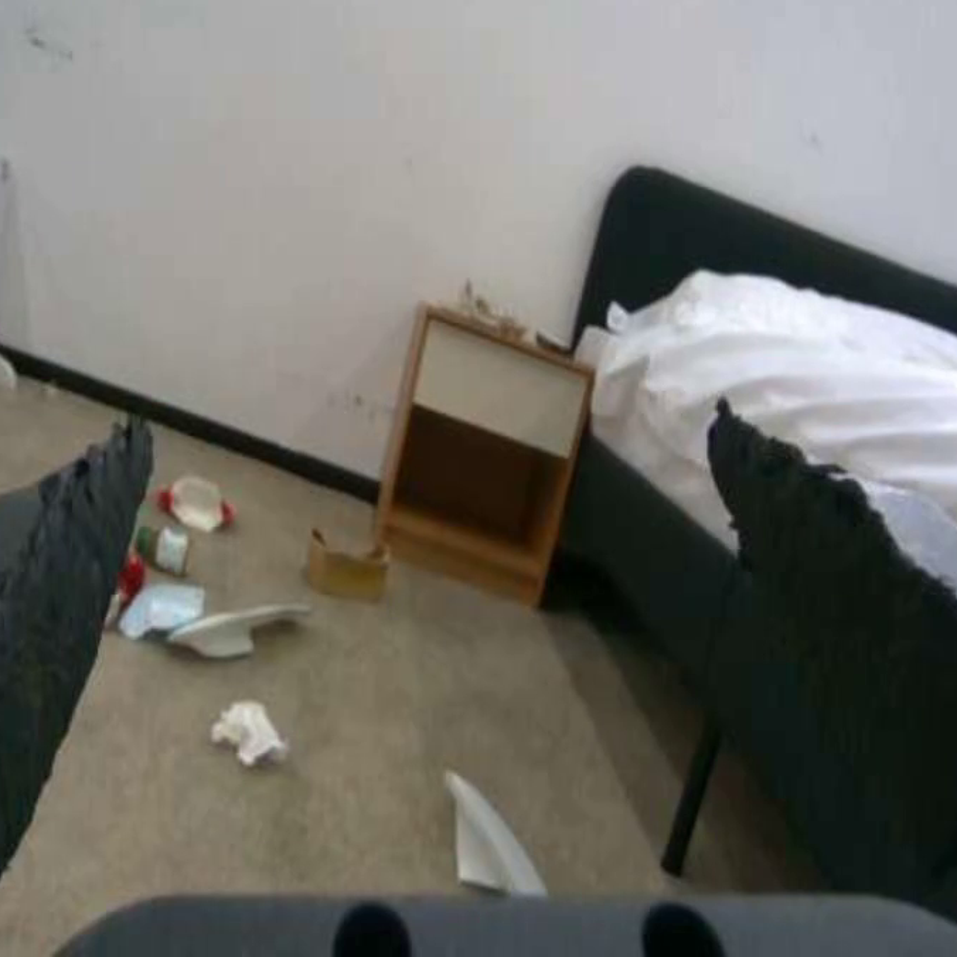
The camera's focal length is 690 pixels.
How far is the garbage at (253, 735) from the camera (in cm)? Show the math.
Real size ≈ 8.9 cm
Endpoints: (223, 713), (284, 757)
Size in the image = √((284 - 223)² + (757 - 713)²) = 75 px
Distance from the camera = focal length × real size / size in the image = 690 × 8.9 / 75 = 81.9 cm
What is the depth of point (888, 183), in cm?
176.1
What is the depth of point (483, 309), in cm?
160.9
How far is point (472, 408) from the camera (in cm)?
154.5
